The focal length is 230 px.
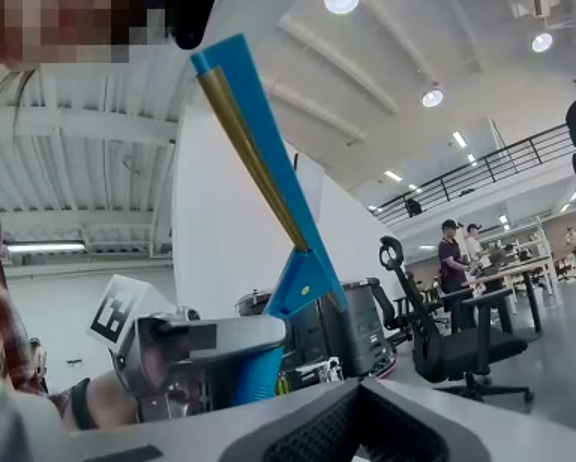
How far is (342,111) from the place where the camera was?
668.0 cm

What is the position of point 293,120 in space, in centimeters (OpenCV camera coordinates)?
(3.7, -326.7, 673.2)

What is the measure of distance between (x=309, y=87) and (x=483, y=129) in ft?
18.335

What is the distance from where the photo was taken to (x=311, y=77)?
5791mm

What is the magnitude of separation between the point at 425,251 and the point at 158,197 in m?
7.078

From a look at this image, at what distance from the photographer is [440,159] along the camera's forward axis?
278.28 inches

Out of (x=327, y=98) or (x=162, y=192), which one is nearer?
(x=162, y=192)

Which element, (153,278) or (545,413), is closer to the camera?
(545,413)

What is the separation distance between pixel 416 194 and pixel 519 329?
18.934ft

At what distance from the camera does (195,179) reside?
145.7cm

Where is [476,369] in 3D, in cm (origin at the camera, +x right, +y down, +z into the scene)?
(85.5, 64.7, 68.6)

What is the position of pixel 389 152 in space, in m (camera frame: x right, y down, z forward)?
(3.245, -2.784, 7.096)

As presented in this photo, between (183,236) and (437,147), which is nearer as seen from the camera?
(183,236)

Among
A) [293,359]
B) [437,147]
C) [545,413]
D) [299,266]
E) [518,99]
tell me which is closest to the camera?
[299,266]

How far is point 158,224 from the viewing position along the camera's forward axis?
320.6 cm

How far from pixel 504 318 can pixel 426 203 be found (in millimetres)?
5828

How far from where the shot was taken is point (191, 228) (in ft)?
4.368

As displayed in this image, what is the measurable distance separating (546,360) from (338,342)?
1.864 m

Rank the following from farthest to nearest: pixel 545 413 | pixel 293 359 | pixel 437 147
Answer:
pixel 437 147
pixel 293 359
pixel 545 413

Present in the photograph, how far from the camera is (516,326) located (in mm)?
1687

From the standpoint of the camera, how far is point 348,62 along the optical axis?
17.146 feet

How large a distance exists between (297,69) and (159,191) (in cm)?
504.0

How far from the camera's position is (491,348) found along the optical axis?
665mm
